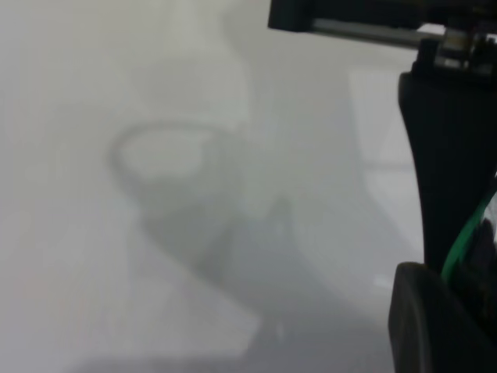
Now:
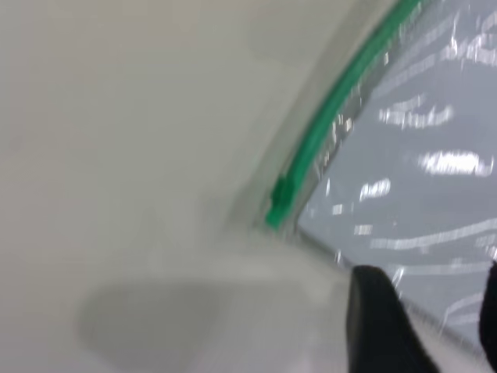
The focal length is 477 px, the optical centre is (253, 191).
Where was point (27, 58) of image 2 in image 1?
out of view
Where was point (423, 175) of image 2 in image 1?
out of view
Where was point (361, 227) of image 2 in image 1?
out of view
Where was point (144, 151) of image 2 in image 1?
out of view
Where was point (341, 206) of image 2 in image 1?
out of view
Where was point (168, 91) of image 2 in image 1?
out of view
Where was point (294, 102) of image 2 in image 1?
out of view
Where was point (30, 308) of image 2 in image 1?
out of view
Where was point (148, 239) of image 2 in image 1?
out of view
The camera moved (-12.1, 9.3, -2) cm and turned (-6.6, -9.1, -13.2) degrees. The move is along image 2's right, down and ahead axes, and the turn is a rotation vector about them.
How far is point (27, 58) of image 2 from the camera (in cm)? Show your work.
In image 1: out of view, so can't triangulate
Depth ≈ 22.7 cm
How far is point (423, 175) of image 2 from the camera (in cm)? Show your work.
In image 1: out of view, so can't triangulate
Depth ≈ 23.9 cm
